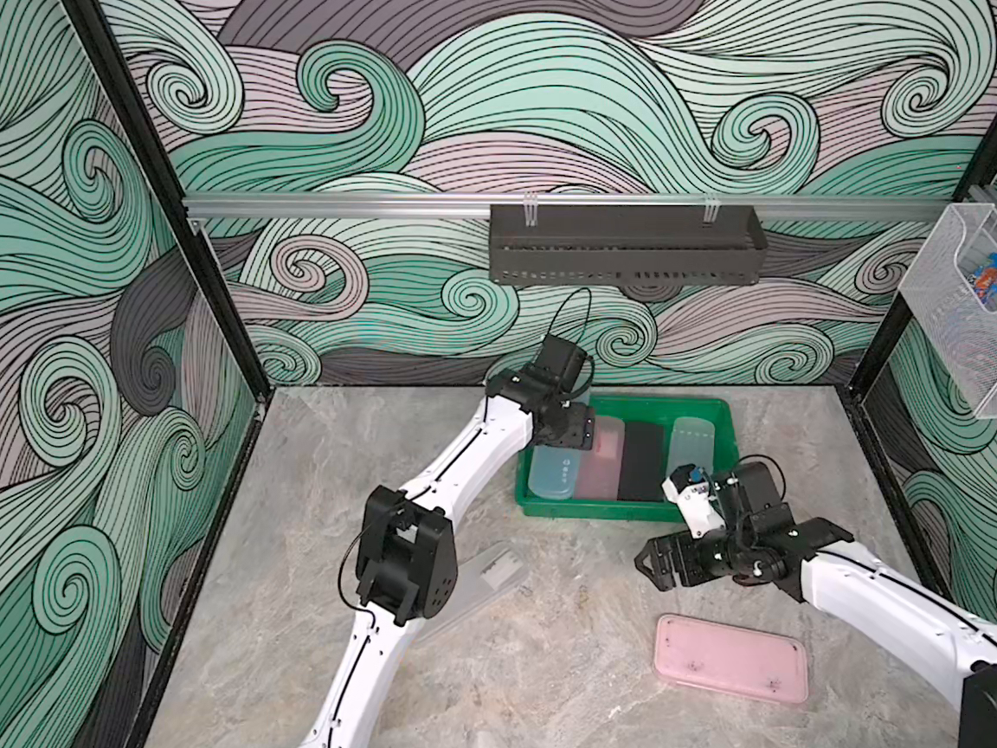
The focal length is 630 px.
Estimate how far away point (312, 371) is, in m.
1.25
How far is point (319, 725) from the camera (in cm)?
65.4
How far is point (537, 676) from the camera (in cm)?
87.5
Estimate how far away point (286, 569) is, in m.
0.98
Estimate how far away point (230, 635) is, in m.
0.92
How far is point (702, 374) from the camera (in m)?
1.26
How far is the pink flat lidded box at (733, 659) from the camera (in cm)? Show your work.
Real span ≈ 9.4 cm
Edges: (727, 692), (739, 626)
Span in the image = √((739 - 727)² + (692 - 626)²) = 67 px
Depth = focal length · real span / span in the image = 630 · 9.4 / 67 = 88.4 cm
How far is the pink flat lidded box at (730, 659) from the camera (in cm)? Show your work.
Real span ≈ 21.4 cm
Edges: (651, 644), (810, 674)
Span in the image = √((810 - 651)² + (674 - 644)²) = 162 px
Depth = focal length · real span / span in the image = 630 · 21.4 / 162 = 83.2 cm
